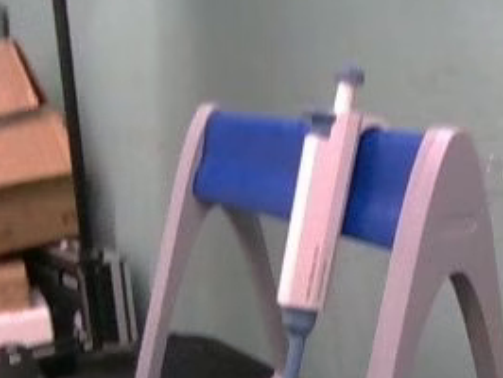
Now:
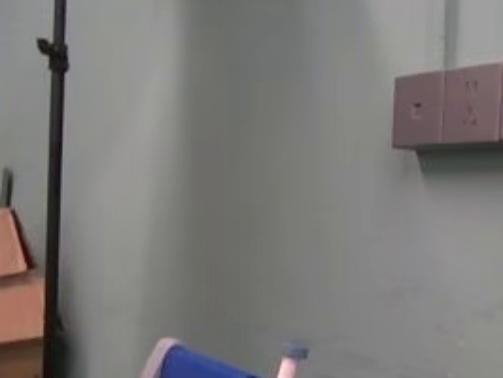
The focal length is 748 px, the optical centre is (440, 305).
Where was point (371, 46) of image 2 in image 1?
out of view
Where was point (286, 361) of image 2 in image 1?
[342, 85]
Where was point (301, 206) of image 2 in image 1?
out of view
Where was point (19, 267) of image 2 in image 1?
[31, 102]
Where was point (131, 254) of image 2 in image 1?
[144, 76]
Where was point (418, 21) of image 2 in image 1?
out of view
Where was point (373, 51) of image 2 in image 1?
out of view
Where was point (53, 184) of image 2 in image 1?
out of view
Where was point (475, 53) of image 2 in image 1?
out of view
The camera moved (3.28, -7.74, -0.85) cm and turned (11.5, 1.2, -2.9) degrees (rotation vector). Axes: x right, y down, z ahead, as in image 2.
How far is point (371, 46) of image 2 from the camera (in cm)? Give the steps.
Same point in image 1: out of view, so can't triangulate
Depth by eye ≈ 99.0 cm
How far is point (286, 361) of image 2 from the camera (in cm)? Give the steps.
Same point in image 1: (342, 85)
Lens distortion: small
Without the rotation = (342, 85) rotated by (-11.5, -1.2, 2.9) degrees = (337, 236)
Shift in y = 236 - 361 = -125 px
Pixels from centre = 236 - 305 = -69 px
Depth = (focal length · move down - pixels from centre · move ahead) / shift = (748 · (-7.74) - (-69) · (-0.85)) / (-125) = (-5789.52 - 58.65) / (-125) = -5848.17 / (-125) = 46.8 cm
